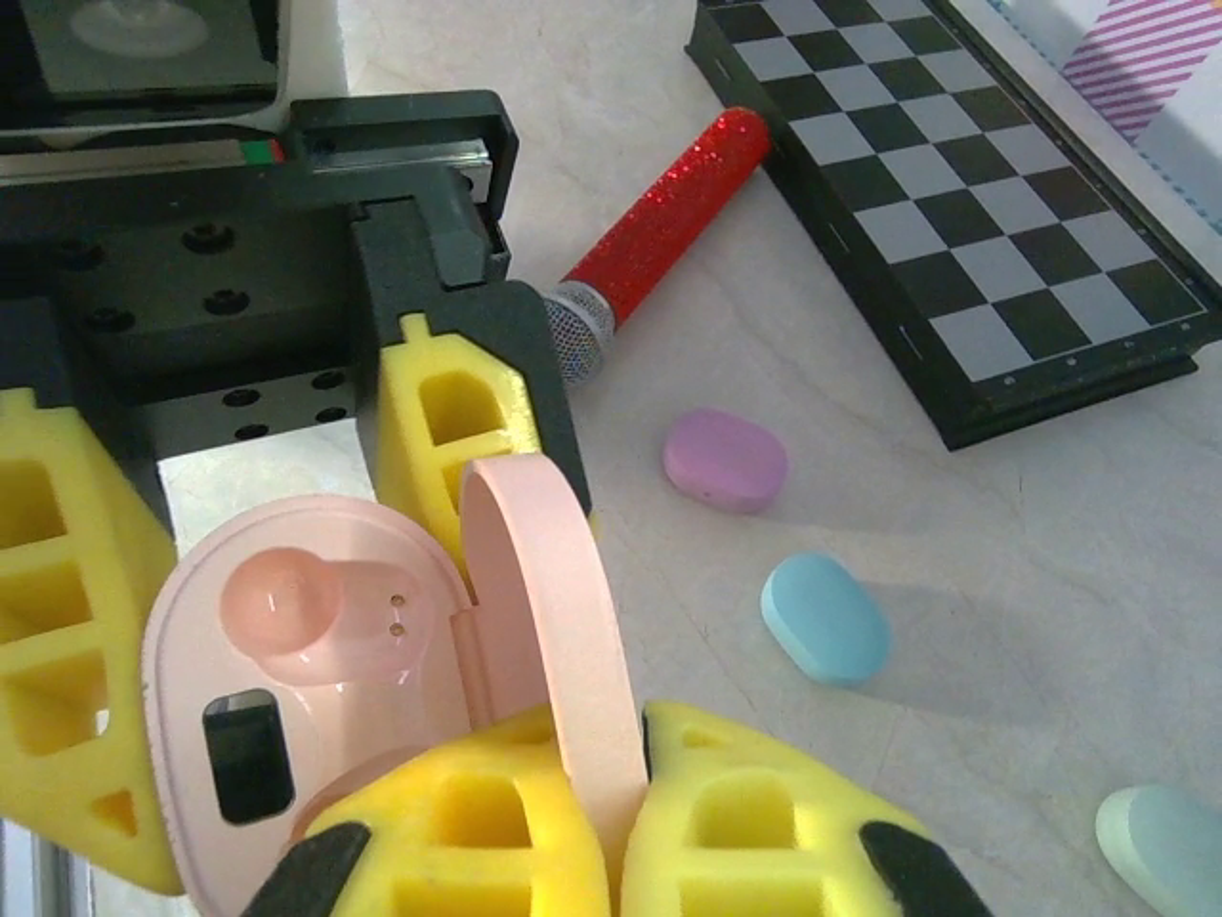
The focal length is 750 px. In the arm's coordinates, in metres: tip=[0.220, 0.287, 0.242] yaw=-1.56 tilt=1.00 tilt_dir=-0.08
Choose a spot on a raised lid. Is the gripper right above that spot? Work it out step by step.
Raised lid: pixel (545, 612)
Spot straight below the gripper: (614, 744)
Offset right in the image ≈ -0.011 m
Offset up in the image ≈ 0.007 m
Image right, in the arm's axes = (cos(yaw), sin(yaw)) = (cos(-1.56), sin(-1.56)) = (0.011, -1.000)
Image up, in the arm's axes = (-sin(yaw), cos(yaw)) = (1.000, 0.011)
Move = offset right × image right + offset up × image up = -0.011 × (0.011, -1.000) + 0.007 × (1.000, 0.011) = (0.007, 0.011) m
Target = tip + move = (0.220, 0.287) + (0.007, 0.011) = (0.227, 0.298) m
Distance to move = √(0.007² + 0.011²) = 0.013 m
Lined up (within 0.02 m)? 0.013 < 0.02, so yes
